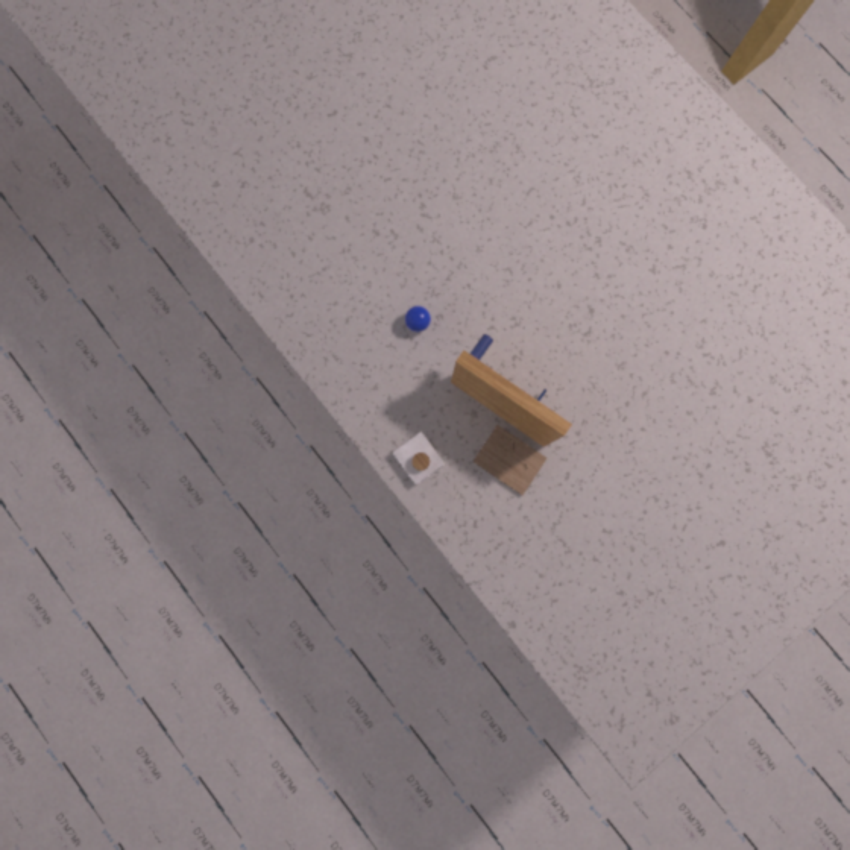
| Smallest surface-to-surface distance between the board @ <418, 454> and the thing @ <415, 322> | 16.4 cm |
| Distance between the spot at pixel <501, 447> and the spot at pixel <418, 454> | 13.9 cm |
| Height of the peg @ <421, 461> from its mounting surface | 1.4 cm |
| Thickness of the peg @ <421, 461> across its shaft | 2.9 cm |
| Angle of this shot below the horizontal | 82° |
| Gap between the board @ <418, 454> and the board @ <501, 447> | 4.5 cm |
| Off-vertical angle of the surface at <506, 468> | 90° |
